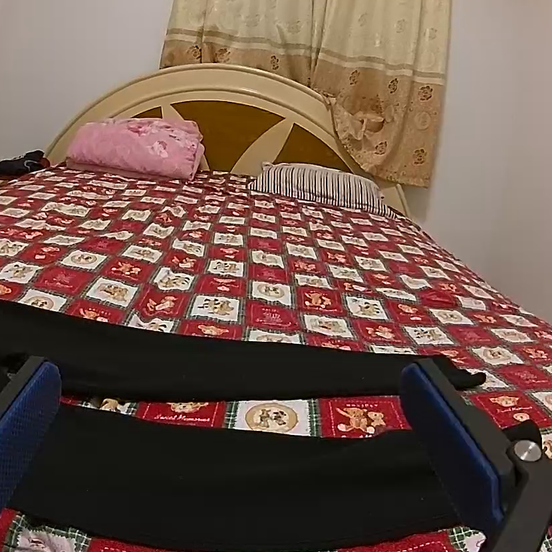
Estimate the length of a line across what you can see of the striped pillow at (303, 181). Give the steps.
Real span: about 54.9 cm
Edge pixels: (260, 173), (383, 197)
Apparent span = sqrt((383 - 260)^2 + (197 - 173)^2) = 125 px
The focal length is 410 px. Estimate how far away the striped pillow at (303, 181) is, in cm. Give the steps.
Depth = focal length * real span / apparent span = 410 * 54.9 / 125 = 180.1 cm
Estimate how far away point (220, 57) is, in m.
1.878
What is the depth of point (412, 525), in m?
0.241
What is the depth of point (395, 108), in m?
1.822
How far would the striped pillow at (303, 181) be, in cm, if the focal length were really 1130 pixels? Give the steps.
Depth = focal length * real span / apparent span = 1130 * 54.9 / 125 = 496.3 cm
